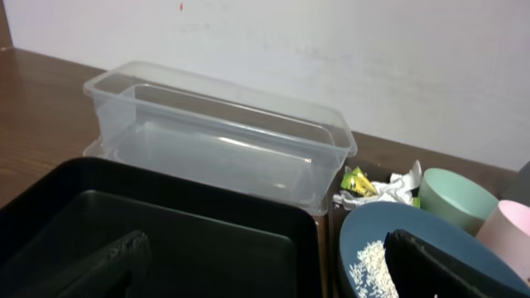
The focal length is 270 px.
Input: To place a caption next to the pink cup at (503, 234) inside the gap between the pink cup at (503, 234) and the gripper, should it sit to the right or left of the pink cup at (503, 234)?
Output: left
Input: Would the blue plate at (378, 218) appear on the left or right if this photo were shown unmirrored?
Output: right
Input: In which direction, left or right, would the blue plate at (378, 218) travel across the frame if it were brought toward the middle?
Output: left
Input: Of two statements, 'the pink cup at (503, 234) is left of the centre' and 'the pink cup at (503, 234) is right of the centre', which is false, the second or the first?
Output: the first
